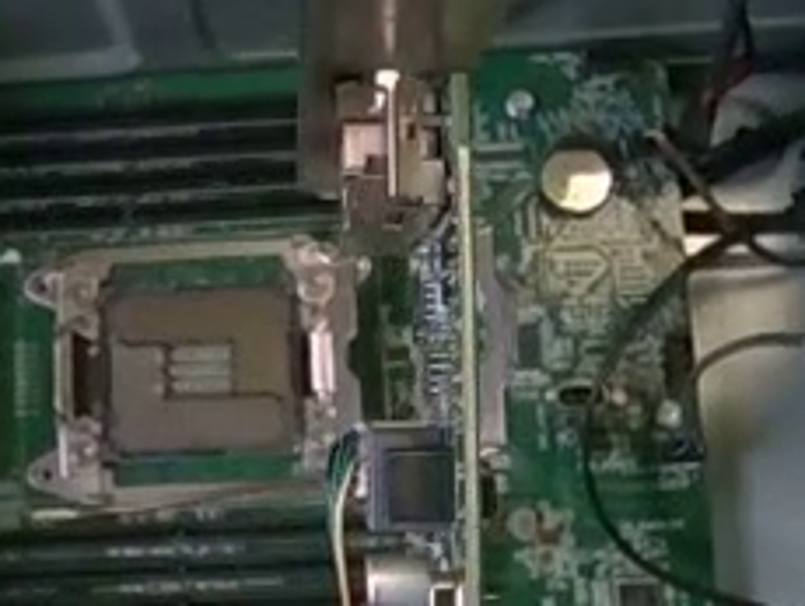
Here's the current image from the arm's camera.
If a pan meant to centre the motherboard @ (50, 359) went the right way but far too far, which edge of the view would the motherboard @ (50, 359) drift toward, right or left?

right

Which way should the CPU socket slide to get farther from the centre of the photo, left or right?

left

